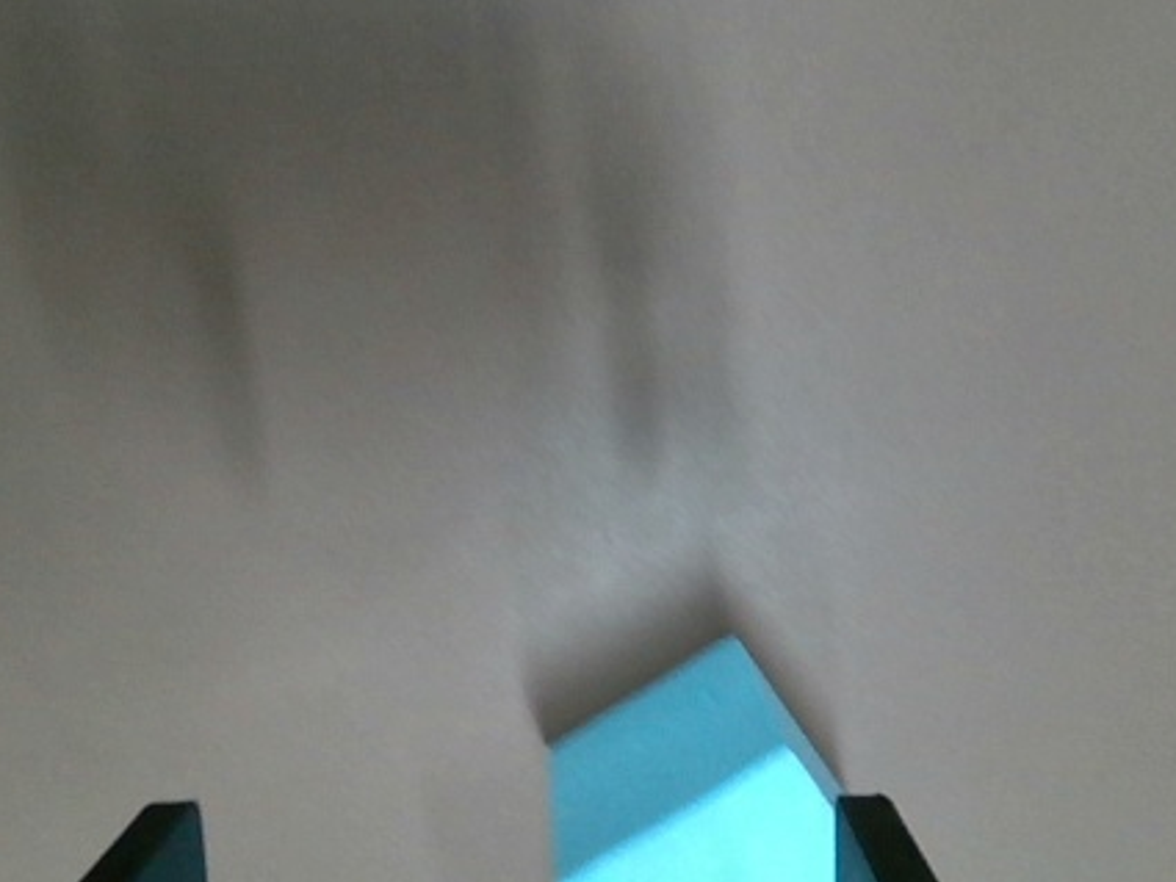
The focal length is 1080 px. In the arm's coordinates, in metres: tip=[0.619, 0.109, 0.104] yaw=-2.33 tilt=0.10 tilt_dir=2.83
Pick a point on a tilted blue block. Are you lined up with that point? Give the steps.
Tilted blue block: at (712, 847)
Going straight down, the gripper lands at: (527, 569)
Error right in the image ≈ 0.038 m
Error up in the image ≈ -0.045 m
Image right, in the arm's axes = (cos(yaw), sin(yaw)) = (cos(-2.33), sin(-2.33)) = (-0.688, -0.725)
Image up, in the arm's axes = (-sin(yaw), cos(yaw)) = (0.725, -0.688)
Move = error right × image right + error up × image up = 0.038 × (-0.688, -0.725) + (-0.045) × (0.725, -0.688) = (-0.059, 0.003) m
Goal = tip + move = (0.619, 0.109) + (-0.059, 0.003) = (0.560, 0.112) m
Length of the move = √((-0.059)² + 0.003²) = 0.059 m
Lined up (within 0.02 m)? 0.059 ≥ 0.02, so no
